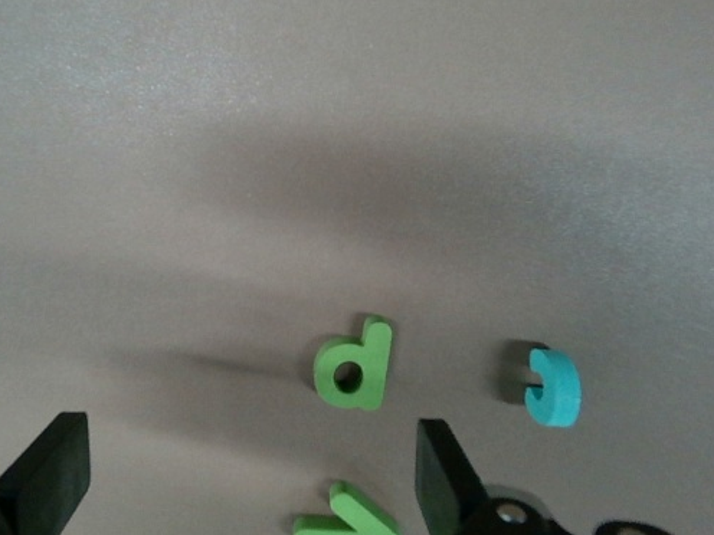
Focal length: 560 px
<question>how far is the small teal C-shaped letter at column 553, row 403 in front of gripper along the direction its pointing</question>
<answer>0.018 meters from the fingertips.</answer>
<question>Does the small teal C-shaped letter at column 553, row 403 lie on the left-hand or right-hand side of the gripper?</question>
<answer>Should be right.</answer>
